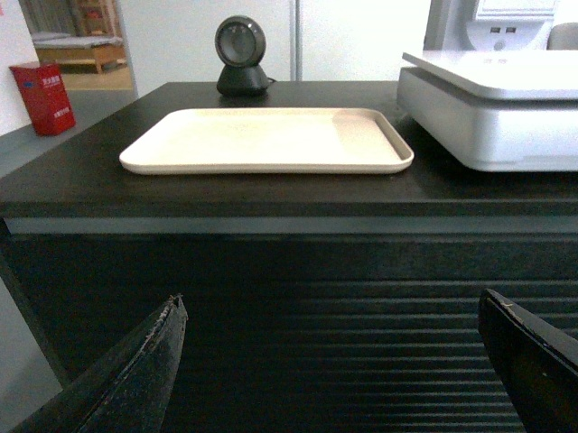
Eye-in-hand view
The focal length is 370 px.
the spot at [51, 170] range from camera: 0.382 m
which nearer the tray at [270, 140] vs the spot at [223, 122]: the tray at [270, 140]
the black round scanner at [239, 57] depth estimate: 0.663 m
